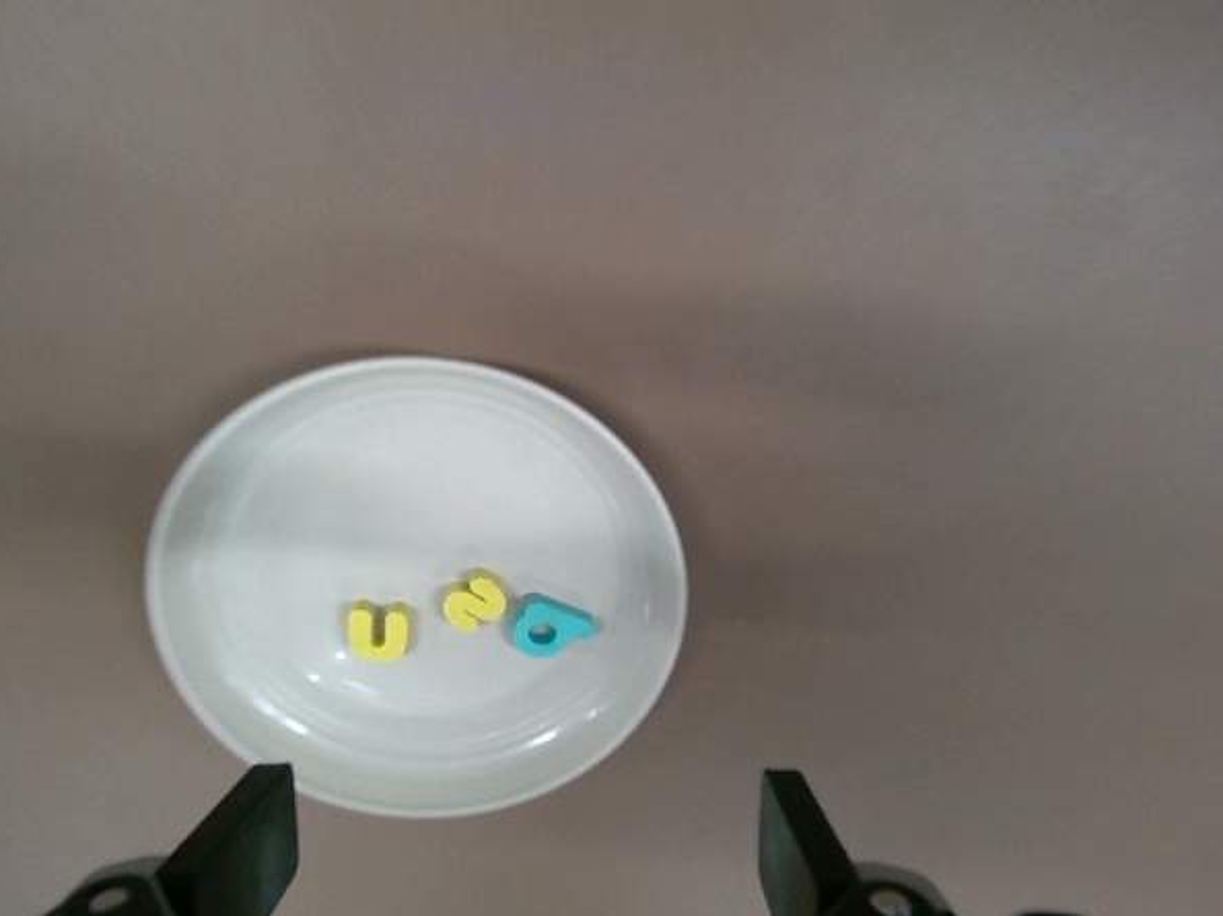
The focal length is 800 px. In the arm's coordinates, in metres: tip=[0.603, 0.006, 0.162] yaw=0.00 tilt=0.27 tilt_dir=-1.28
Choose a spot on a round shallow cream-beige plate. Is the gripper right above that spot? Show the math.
Round shallow cream-beige plate: pixel (418, 585)
Going straight down, the gripper lands at: (523, 505)
Offset right in the image ≈ -0.043 m
Offset up in the image ≈ -0.033 m
Image right, in the arm's axes = (cos(yaw), sin(yaw)) = (cos(0.00), sin(0.00)) = (1.000, 0.000)
Image up, in the arm's axes = (-sin(yaw), cos(yaw)) = (0.000, 1.000)
Move = offset right · image right + offset up · image up = -0.043 · (1.000, 0.000) + (-0.033) · (0.000, 1.000) = (-0.043, -0.033) m
New position = tip + move = (0.603, 0.006) + (-0.043, -0.033) = (0.560, -0.027) m
Length of the move = √((-0.043)² + (-0.033)²) = 0.054 m
Lined up (within 0.02 m)? 0.054 ≥ 0.02, so no
